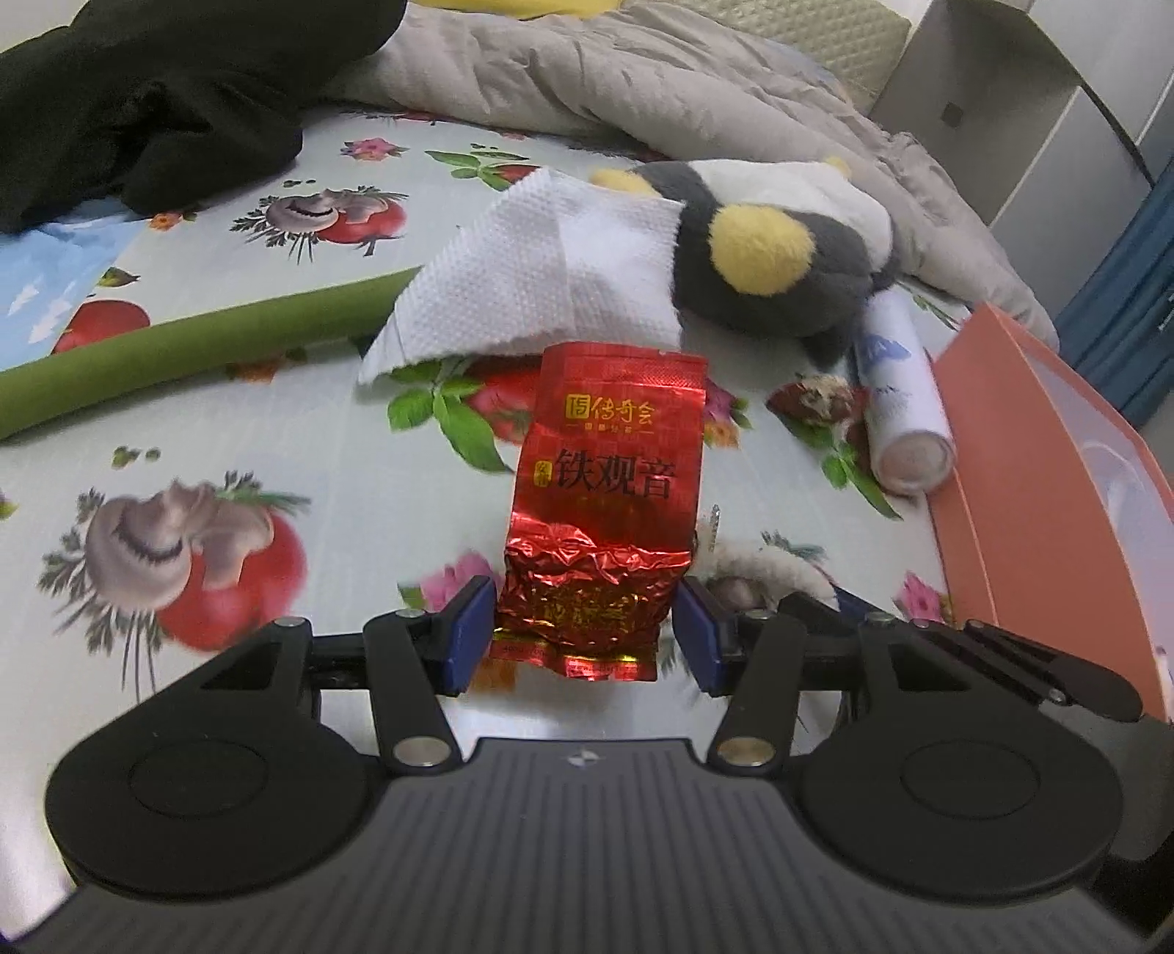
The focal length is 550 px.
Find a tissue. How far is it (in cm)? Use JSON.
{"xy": [544, 272], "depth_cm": 26.2}
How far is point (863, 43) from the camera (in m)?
1.290
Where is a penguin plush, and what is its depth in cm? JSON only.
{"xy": [771, 250], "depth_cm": 25.6}
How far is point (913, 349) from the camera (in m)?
0.352
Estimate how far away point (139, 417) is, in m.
0.193
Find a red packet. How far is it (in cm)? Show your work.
Pixel: (606, 500)
Edge pixels: (579, 679), (630, 346)
Size in pixels = √((630 − 579)² + (679 − 346)²) = 337 px
True size ≈ 9.7 cm
Depth = focal length × true size / size in pixels = 550 × 9.7 / 337 = 15.8 cm
